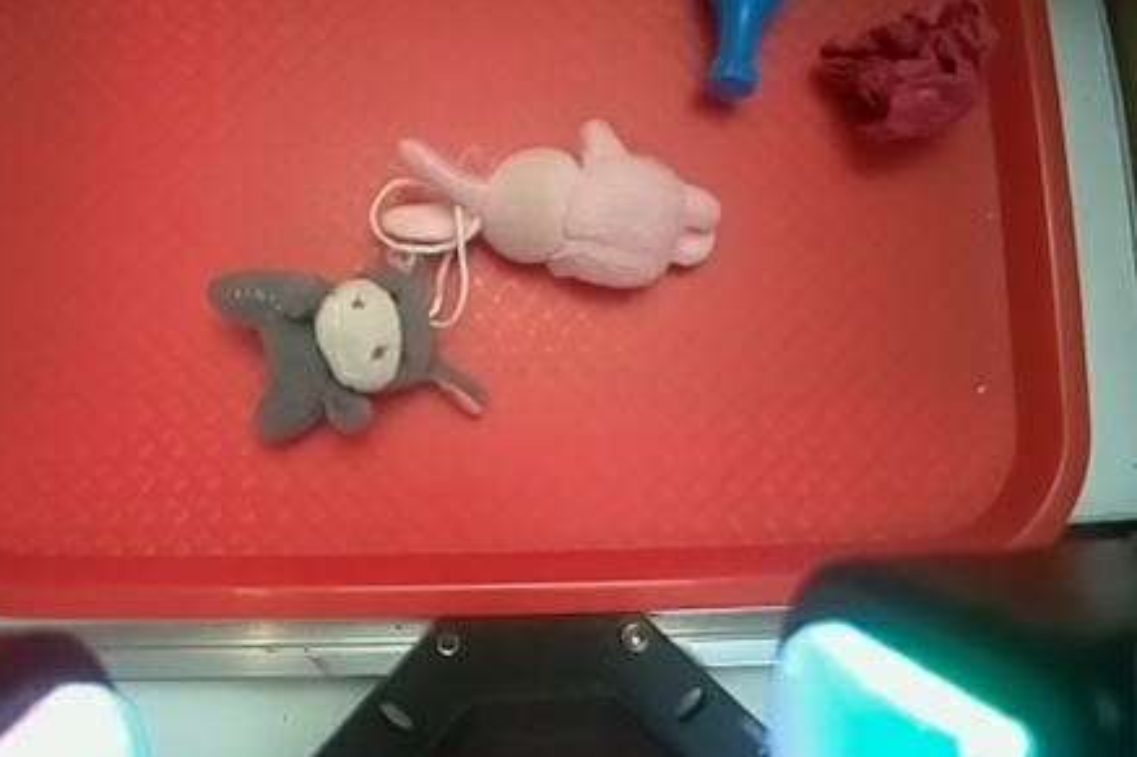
Looking from the camera, where would a wedge on the pink plush at column 591, row 209 stop it from drifting sideways into the grey plush at column 336, row 344, left or right?
left

Suppose a robot labels objects in order along a horizontal pass, and the pink plush at column 591, row 209 gets an earlier label than the grey plush at column 336, row 344. Did it start at the left or right?
right

If a curtain were drawn across the photo starting from the right edge, would the red tray at column 100, row 37 be hidden before the centre is?
no

